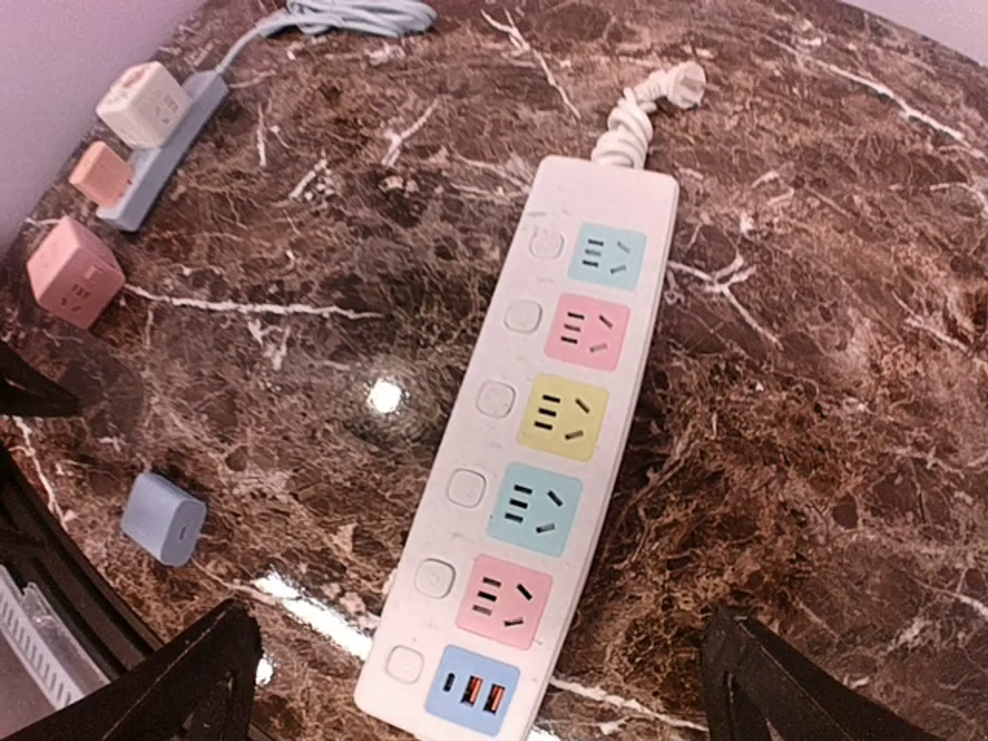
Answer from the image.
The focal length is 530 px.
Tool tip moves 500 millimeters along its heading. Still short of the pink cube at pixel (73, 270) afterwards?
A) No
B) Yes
A)
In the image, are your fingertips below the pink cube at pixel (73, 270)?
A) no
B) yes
B)
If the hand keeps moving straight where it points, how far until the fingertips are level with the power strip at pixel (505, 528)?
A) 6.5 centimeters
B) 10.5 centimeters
B)
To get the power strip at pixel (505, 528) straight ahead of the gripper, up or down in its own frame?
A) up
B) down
B)
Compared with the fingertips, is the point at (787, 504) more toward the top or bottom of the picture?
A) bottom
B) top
B)
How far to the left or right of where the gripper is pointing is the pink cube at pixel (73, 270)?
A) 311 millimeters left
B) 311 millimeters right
A)
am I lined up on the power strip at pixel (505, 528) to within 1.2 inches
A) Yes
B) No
B)
